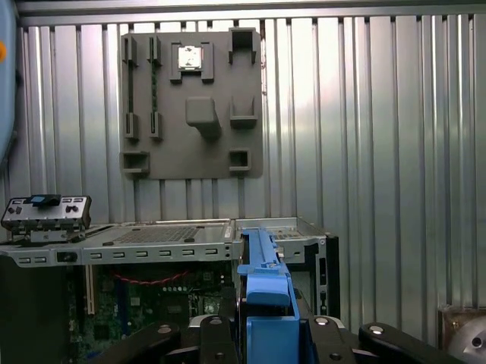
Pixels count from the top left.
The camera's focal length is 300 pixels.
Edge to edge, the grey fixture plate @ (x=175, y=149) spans 20.2 cm.
